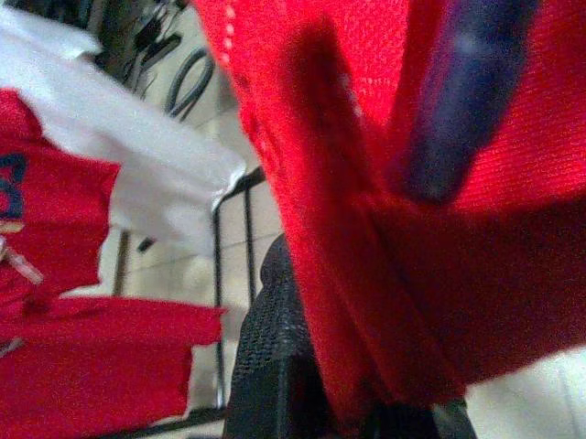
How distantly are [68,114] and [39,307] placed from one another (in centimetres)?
42.6

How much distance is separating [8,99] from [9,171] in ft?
0.399

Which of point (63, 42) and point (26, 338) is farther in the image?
point (63, 42)

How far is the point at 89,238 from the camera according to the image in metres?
0.727

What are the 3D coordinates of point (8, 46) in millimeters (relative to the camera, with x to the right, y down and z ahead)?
(-534, -323, 685)

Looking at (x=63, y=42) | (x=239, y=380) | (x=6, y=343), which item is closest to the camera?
(x=239, y=380)

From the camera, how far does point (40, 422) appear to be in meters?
0.646

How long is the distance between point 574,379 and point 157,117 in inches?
38.62

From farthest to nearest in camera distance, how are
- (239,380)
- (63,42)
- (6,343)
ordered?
(63,42)
(6,343)
(239,380)

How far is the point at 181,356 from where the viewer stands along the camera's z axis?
30.74 inches

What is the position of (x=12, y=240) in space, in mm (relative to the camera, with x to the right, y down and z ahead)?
(-501, 40, 649)

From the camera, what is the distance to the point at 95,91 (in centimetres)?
79.0

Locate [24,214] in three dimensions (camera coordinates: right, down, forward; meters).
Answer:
(-0.481, -0.008, 0.650)

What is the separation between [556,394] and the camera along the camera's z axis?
0.594 m

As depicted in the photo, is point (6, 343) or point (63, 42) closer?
point (6, 343)

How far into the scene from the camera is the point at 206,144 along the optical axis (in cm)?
100.1

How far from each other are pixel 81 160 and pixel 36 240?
6.57 inches

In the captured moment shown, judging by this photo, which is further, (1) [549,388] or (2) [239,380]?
(1) [549,388]

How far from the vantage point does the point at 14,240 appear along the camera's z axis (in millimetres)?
651

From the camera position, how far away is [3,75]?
2.288ft

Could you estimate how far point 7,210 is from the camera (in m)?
0.631

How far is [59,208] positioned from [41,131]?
143 mm
